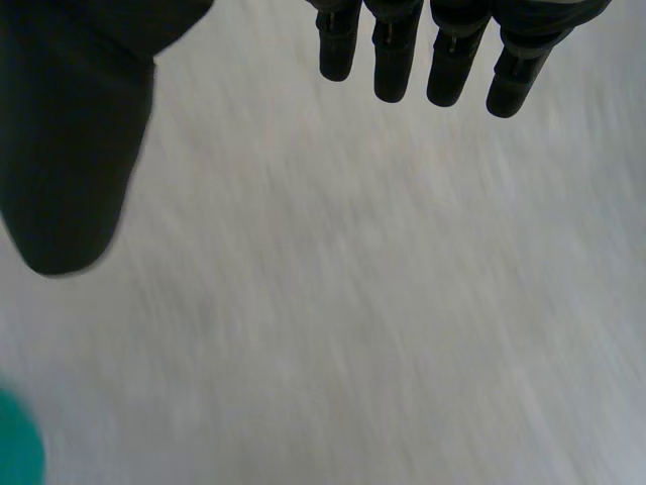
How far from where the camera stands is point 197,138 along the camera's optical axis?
56.9 centimetres

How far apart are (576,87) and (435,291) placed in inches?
19.17

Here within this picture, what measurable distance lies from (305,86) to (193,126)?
0.178 metres

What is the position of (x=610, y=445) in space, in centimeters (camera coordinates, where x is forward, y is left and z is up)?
(97.9, -72.2, -51.1)

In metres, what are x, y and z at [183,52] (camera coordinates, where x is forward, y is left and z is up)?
(0.544, 0.188, 0.258)

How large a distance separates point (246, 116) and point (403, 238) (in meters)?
0.333

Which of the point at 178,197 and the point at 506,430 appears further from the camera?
the point at 506,430

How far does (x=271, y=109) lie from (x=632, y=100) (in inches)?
29.92

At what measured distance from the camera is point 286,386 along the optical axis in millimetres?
678

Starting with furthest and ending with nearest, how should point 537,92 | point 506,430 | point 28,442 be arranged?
1. point 506,430
2. point 537,92
3. point 28,442

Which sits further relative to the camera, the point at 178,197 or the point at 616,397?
the point at 616,397

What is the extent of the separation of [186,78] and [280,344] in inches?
16.94

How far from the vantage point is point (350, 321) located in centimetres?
69.6

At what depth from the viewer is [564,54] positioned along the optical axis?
0.745 m

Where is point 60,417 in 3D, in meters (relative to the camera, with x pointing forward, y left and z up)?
(0.575, 0.379, -0.261)

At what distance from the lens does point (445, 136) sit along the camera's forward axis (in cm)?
69.6

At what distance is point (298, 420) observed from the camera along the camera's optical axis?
2.284 ft

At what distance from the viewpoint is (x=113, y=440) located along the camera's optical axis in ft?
1.982

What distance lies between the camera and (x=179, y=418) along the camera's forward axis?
2.065 ft

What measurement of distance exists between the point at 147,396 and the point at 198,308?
0.157m

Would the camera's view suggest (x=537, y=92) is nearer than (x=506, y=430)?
Yes

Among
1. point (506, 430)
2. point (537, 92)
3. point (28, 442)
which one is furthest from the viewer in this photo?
point (506, 430)

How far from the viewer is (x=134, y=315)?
583 mm
